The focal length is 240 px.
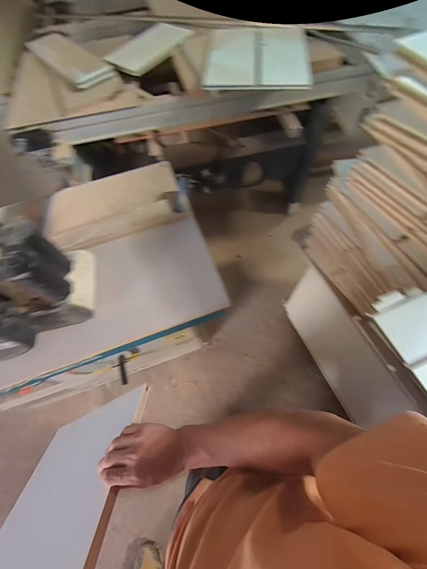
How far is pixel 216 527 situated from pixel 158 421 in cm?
116.3

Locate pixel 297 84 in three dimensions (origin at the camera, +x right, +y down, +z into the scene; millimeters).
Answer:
(282, -673, 817)

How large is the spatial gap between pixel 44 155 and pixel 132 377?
3.928 feet

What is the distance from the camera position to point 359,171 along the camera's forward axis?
51.6 cm

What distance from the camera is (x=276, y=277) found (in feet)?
5.739

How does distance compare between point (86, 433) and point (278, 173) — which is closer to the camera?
point (86, 433)

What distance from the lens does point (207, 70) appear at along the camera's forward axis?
851mm

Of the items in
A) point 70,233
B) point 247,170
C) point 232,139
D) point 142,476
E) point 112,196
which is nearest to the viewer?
point 142,476

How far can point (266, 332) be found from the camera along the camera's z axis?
1460mm

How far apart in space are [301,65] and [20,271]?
3.384 feet

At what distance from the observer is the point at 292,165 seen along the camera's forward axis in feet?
5.447

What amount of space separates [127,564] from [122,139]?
1.851m

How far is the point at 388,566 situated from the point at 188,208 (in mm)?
833

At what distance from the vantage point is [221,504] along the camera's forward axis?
13.25 inches

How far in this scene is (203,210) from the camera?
1584mm

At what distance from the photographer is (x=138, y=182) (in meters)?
0.943

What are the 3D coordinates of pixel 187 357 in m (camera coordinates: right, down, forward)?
(-0.161, 0.447, 1.493)

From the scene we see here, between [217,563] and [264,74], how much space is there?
3.823ft

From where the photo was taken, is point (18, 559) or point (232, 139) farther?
point (232, 139)

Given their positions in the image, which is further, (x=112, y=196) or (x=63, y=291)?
(x=112, y=196)

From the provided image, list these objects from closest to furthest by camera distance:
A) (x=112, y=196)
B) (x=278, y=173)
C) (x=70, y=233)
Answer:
1. (x=70, y=233)
2. (x=112, y=196)
3. (x=278, y=173)

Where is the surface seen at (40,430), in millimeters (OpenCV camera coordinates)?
(-989, 836, 1386)

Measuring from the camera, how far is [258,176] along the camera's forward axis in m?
1.502
